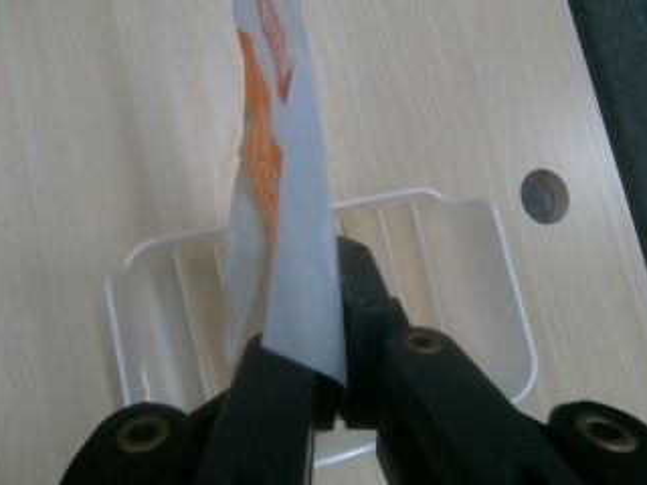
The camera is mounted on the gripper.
Operator: What's the depth to the surface at (x=429, y=304)? Reply in plain English.
Robot: That's 35.0 centimeters.
Operator: What's the depth to the surface at (x=583, y=350)? Reply in plain English.
Robot: That's 39.3 centimeters.
Operator: What's the depth to the surface at (x=423, y=352)? Reply in plain English.
Robot: That's 7.3 centimeters.
Operator: What's the depth to the surface at (x=189, y=87)? Reply in plain English.
Robot: That's 32.9 centimeters.
Operator: What's the depth to the surface at (x=134, y=308)? Reply in plain English.
Robot: That's 30.1 centimeters.
Operator: What's the depth to the surface at (x=389, y=271)? Reply in plain English.
Robot: That's 35.0 centimeters.
Operator: The surface at (x=526, y=63) — depth? Reply in plain English.
Robot: Roughly 41.2 centimeters from the viewpoint.
